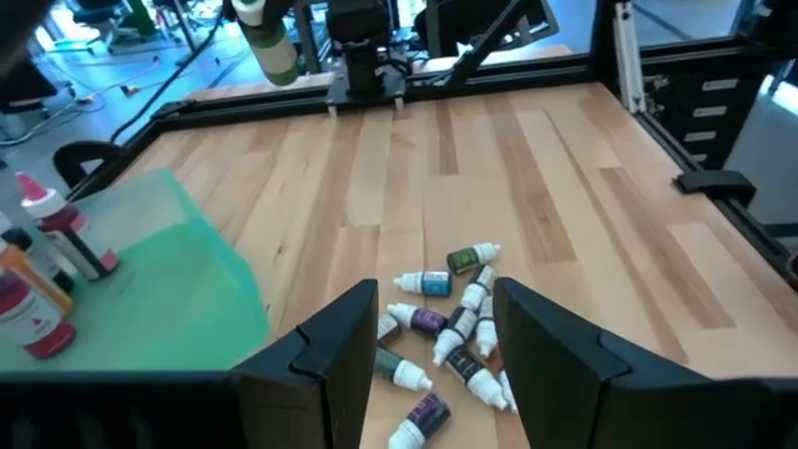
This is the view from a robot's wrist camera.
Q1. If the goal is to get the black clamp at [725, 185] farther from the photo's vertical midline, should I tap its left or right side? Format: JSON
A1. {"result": "left"}

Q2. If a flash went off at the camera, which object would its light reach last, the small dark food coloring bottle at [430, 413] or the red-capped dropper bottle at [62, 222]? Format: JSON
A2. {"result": "the red-capped dropper bottle"}

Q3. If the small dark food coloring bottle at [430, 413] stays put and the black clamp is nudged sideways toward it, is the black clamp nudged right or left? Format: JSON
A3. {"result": "left"}

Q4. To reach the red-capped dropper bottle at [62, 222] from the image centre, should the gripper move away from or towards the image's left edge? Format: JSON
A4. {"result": "towards"}

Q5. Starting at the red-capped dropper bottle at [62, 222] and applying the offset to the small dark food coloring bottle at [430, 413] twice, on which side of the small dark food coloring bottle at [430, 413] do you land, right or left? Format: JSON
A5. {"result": "right"}

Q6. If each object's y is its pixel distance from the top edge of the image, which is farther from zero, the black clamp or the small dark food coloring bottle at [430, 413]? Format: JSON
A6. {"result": "the small dark food coloring bottle"}

